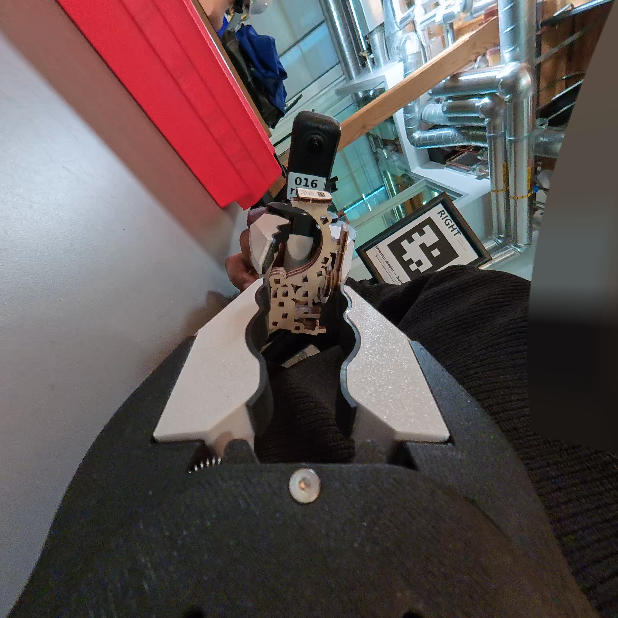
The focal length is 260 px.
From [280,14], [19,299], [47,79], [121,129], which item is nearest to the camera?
[19,299]

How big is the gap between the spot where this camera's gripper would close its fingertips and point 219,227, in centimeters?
23.3

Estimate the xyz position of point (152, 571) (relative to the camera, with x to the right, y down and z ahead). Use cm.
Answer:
(-2.4, 4.1, 4.0)

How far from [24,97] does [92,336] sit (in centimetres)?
16.0

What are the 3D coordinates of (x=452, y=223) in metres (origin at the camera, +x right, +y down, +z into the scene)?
(0.428, -0.255, 0.774)

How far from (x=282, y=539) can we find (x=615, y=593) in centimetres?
19.6

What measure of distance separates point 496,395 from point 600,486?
6.9cm

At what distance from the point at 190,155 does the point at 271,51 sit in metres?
1.34

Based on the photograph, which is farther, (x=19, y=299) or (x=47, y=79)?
(x=47, y=79)

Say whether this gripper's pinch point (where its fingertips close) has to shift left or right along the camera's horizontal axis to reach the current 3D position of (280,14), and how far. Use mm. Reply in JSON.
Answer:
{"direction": "left", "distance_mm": 511}

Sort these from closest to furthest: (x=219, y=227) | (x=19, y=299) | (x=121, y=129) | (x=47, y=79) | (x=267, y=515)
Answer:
(x=267, y=515), (x=19, y=299), (x=47, y=79), (x=121, y=129), (x=219, y=227)

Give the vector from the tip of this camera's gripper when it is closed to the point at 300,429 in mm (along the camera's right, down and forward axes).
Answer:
(-7, 114, 60)

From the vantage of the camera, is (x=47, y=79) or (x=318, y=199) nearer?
(x=318, y=199)

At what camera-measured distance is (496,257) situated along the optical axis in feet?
9.07

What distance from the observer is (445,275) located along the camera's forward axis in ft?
1.17

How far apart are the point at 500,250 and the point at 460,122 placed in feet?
4.68

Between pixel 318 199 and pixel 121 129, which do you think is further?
pixel 121 129

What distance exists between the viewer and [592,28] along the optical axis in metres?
2.00

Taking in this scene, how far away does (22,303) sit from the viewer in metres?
0.10

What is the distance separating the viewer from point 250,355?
0.279 ft

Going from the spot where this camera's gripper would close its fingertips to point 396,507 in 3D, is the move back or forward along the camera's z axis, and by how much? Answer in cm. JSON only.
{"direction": "back", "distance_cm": 10.5}

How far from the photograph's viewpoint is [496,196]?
2.58 m

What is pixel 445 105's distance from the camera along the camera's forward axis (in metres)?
2.61

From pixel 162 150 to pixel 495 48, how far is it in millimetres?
3495

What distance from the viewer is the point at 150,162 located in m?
0.26

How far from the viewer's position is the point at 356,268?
10.243ft

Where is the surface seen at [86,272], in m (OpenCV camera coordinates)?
(-0.116, -0.019, 0.136)
